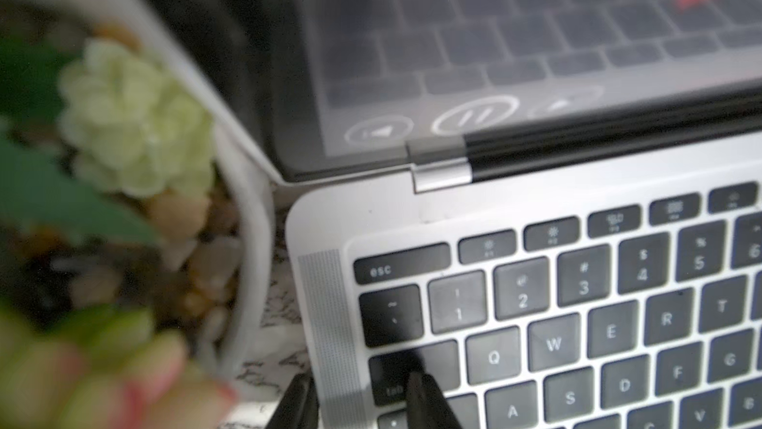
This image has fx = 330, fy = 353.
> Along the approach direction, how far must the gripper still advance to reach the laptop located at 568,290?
11 millimeters
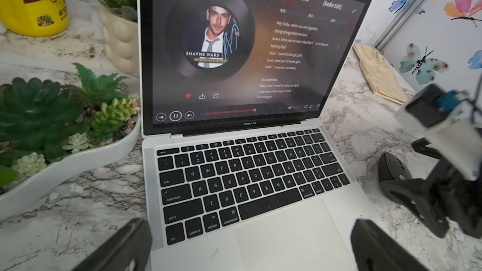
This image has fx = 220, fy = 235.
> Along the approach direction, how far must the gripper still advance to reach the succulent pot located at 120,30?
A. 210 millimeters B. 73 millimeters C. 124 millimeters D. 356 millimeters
A
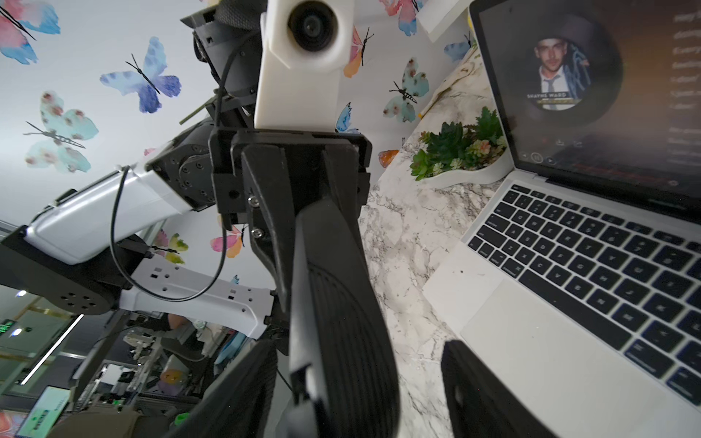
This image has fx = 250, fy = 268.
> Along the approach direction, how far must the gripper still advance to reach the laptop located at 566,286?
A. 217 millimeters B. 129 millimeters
B
